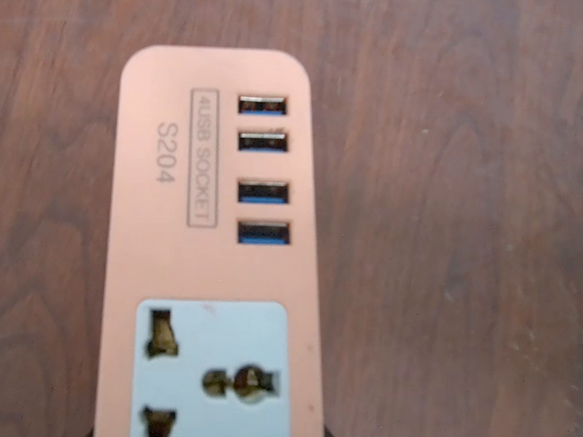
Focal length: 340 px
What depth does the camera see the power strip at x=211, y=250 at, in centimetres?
7.9 cm

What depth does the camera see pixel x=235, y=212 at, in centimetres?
8.3 cm

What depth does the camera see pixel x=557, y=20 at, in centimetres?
17.9 cm

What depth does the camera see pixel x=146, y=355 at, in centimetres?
7.0 cm

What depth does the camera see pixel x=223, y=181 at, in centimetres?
8.4 cm

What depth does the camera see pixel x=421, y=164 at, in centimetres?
14.3 cm

